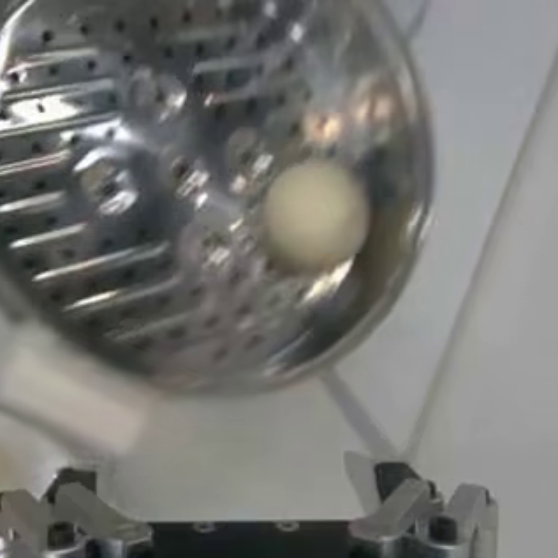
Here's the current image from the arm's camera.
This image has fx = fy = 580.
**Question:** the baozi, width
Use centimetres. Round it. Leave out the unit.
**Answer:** 7

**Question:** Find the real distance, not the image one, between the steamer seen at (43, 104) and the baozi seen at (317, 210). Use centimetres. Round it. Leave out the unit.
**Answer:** 19

